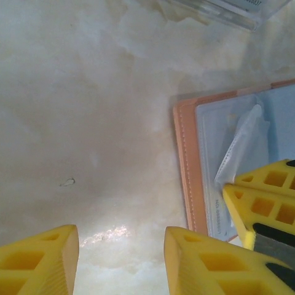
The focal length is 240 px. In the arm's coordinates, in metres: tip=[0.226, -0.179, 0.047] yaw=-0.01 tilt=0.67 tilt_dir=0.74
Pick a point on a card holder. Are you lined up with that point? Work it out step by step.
Card holder: at (186, 166)
Spot straight below the gripper: (87, 214)
Error right in the picture ≈ 0.065 m
Error up in the picture ≈ 0.024 m
Picture right, in the arm's axes = (cos(yaw), sin(yaw)) = (cos(-0.01), sin(-0.01)) = (1.000, -0.010)
Picture up, in the arm's axes = (-sin(yaw), cos(yaw)) = (0.010, 1.000)
Move = error right · picture right + error up · picture up = 0.065 · (1.000, -0.010) + 0.024 · (0.010, 1.000) = (0.065, 0.023) m
Goal = tip + move = (0.226, -0.179) + (0.065, 0.023) = (0.291, -0.156) m
Length of the move = √(0.065² + 0.023²) = 0.069 m
Lined up (within 0.02 m)? 0.069 ≥ 0.02, so no
